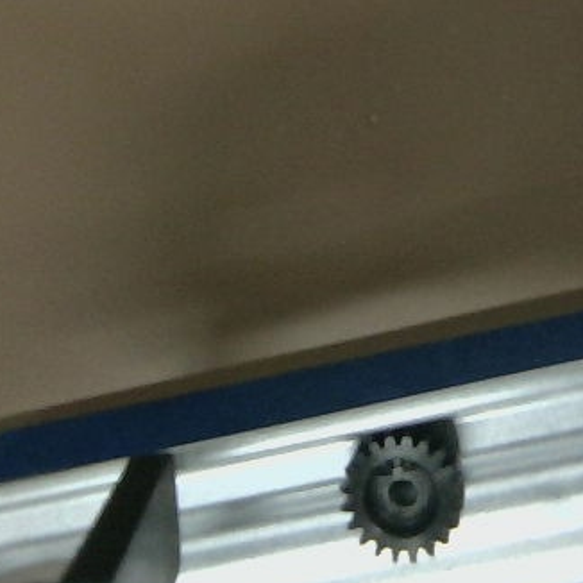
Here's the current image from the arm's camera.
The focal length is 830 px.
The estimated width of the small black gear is 2.0 cm.
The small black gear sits 14.8 cm from the camera.
